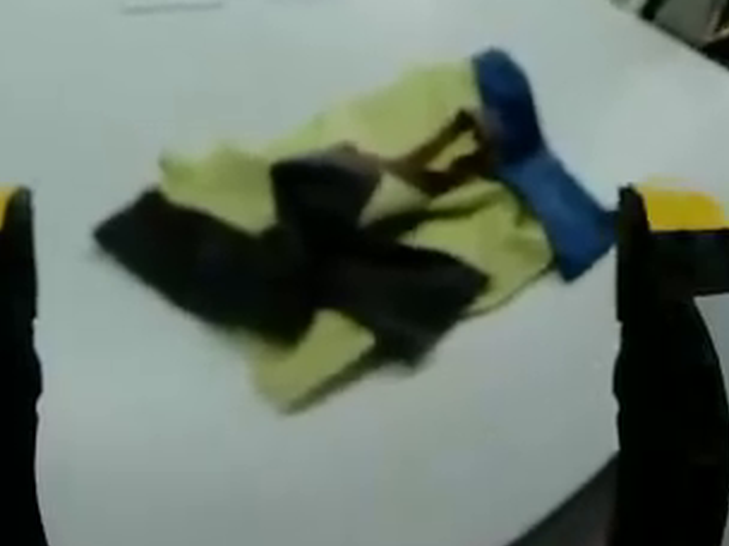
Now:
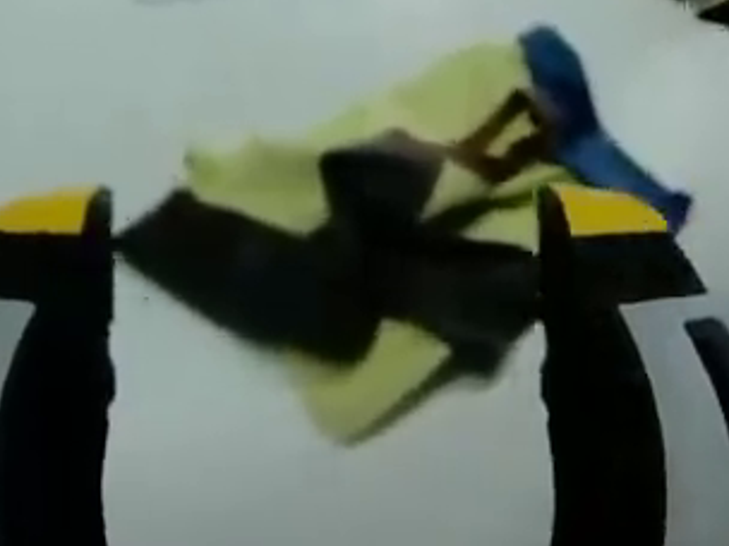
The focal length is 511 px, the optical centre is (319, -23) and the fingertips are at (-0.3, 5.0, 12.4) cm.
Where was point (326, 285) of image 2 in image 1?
[267, 282]
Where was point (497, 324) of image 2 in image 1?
[427, 321]
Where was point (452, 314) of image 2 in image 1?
[387, 311]
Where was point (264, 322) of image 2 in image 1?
[220, 307]
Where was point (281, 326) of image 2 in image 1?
[234, 312]
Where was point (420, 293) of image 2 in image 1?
[359, 290]
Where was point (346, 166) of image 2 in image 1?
[292, 177]
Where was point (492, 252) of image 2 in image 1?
[426, 257]
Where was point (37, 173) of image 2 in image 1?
out of view
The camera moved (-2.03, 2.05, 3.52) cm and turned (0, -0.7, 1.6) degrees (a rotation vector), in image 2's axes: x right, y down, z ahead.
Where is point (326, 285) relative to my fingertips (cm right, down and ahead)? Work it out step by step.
Same point in image 1: (267, 282)
Lens distortion: too large to triangulate
Depth ≈ 20.2 cm
Right of the camera ≈ 0.3 cm
Down from the camera ≈ 14.0 cm
Offset = (right, down, depth) - fingertips = (0.3, 14.0, 20.2) - (-0.3, 5.0, 12.4) = (0.6, 9.0, 7.8) cm
Is that point where the fingertips would close? no
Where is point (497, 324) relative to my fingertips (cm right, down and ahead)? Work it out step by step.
Same point in image 1: (427, 321)
Lens distortion: too large to triangulate
Depth ≈ 19.2 cm
Right of the camera ≈ 8.5 cm
Down from the camera ≈ 16.7 cm
Offset = (right, down, depth) - fingertips = (8.5, 16.7, 19.2) - (-0.3, 5.0, 12.4) = (8.8, 11.7, 6.8) cm
Is that point where the fingertips would close? no
